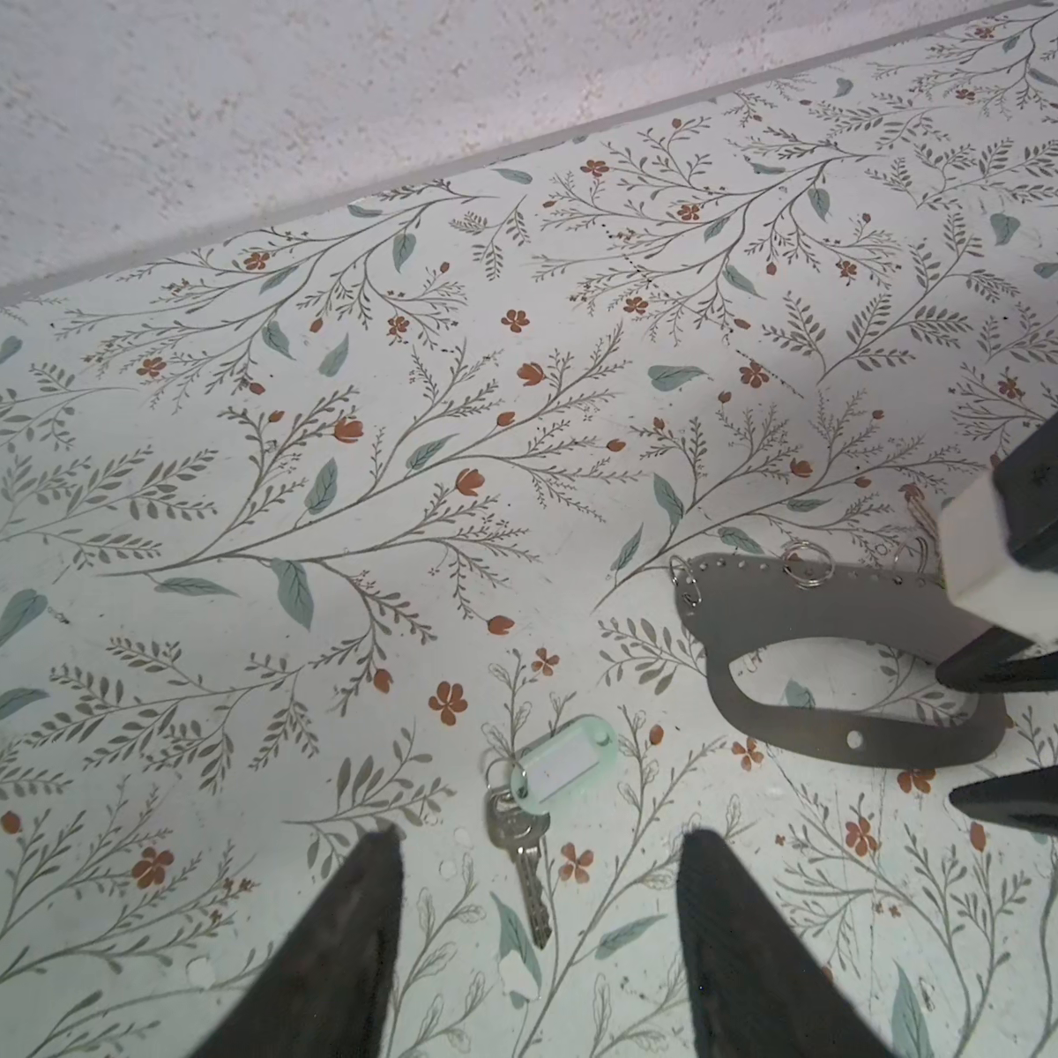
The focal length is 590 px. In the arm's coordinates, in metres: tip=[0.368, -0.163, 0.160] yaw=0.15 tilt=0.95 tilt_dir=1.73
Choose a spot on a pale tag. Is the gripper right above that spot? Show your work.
Pale tag: at (547, 778)
Where the gripper would land: (540, 862)
Error right in the image ~ 0.003 m
Error up in the image ~ 0.028 m
Image right, in the arm's axes = (cos(yaw), sin(yaw)) = (cos(0.15), sin(0.15)) = (0.989, 0.149)
Image up, in the arm's axes = (-sin(yaw), cos(yaw)) = (-0.149, 0.989)
Move = error right * image right + error up * image up = 0.003 * (0.989, 0.149) + 0.028 * (-0.149, 0.989) = (-0.001, 0.028) m
New position = tip + move = (0.368, -0.163) + (-0.001, 0.028) = (0.367, -0.135) m
Length of the move = sqrt((-0.001)**2 + 0.028**2) = 0.028 m
Lined up (within 0.02 m)? 0.028 >= 0.02, so no
